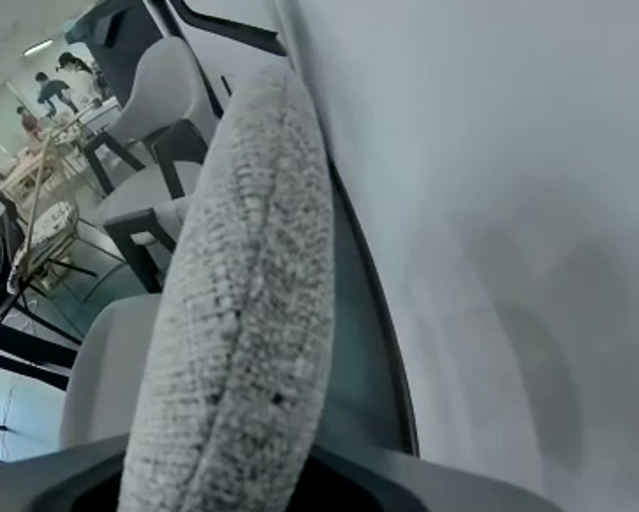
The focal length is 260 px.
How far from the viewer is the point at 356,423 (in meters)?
0.672

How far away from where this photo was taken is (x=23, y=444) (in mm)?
498

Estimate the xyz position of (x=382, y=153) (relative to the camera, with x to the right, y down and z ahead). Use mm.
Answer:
(147, -228, 615)

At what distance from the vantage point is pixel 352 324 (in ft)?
2.855

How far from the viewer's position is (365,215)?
916 millimetres

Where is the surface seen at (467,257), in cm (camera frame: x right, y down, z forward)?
(20.2, -0.2, 36.8)

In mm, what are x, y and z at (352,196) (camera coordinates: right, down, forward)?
(128, -224, 1043)

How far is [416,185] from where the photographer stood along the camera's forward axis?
19.24 inches

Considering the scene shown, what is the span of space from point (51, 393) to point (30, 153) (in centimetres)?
374.0

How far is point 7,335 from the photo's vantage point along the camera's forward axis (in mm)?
299

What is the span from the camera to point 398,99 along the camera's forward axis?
45.6 centimetres

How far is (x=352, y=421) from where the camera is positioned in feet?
2.218

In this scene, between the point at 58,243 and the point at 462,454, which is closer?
the point at 462,454

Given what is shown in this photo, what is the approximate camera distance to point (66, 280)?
115.0cm

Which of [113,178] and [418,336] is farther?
[113,178]

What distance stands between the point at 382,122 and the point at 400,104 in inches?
4.15

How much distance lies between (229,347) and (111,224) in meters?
0.446

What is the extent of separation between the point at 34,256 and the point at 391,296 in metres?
1.085

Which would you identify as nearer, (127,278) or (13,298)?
(13,298)

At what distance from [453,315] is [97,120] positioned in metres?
3.415

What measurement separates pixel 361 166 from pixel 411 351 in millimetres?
524

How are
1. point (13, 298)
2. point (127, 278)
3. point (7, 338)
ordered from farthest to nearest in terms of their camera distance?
1. point (127, 278)
2. point (13, 298)
3. point (7, 338)

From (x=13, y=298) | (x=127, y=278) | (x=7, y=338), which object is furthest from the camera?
(x=127, y=278)
